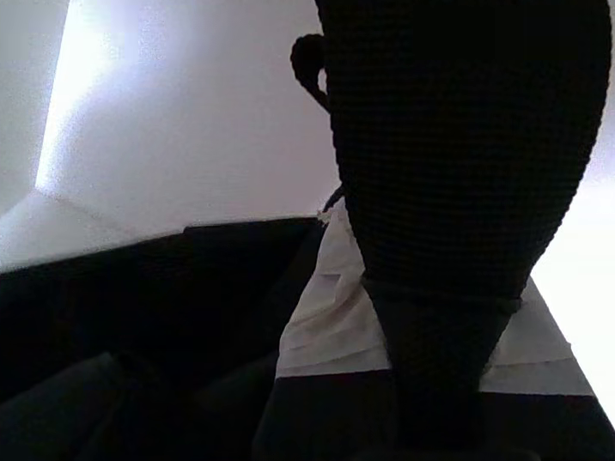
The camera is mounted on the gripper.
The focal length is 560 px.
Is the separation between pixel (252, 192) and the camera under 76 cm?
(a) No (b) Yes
(b) Yes
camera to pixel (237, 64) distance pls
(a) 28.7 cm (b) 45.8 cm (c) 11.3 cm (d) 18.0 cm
(b) 45.8 cm
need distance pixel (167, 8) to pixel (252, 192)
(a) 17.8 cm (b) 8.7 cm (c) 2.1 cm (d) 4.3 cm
(a) 17.8 cm
